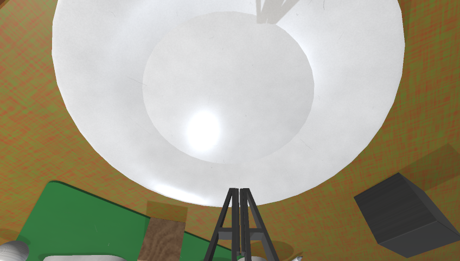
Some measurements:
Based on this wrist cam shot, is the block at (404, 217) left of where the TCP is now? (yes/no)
No

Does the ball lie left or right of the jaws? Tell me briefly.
Measured against the claw, the ball lies left.

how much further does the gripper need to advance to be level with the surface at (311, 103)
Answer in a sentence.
Measured along the approach axis, the fingertips are short of the surface at (311, 103) by 80 mm.

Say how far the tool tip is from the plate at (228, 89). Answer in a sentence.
The distance from the fingertips to the plate is 83 mm.

